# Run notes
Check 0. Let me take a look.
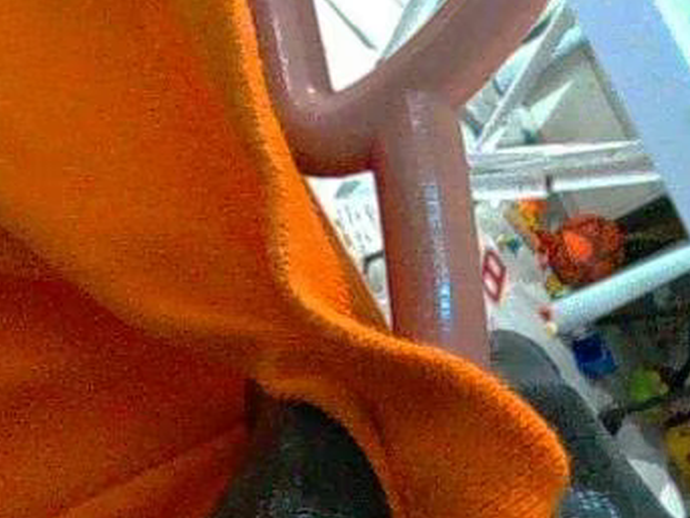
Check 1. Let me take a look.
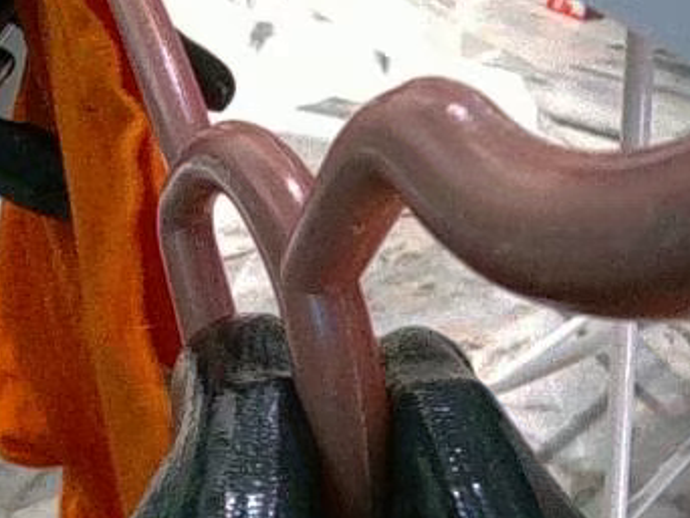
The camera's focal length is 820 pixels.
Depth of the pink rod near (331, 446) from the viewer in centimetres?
Roughly 6.7 cm
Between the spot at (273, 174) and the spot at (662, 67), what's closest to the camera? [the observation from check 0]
The spot at (273, 174)
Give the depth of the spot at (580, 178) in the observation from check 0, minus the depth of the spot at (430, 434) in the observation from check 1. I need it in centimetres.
69.3 cm
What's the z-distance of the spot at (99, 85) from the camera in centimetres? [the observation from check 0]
Roughly 9.1 cm
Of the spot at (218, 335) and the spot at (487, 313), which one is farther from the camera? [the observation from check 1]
The spot at (487, 313)
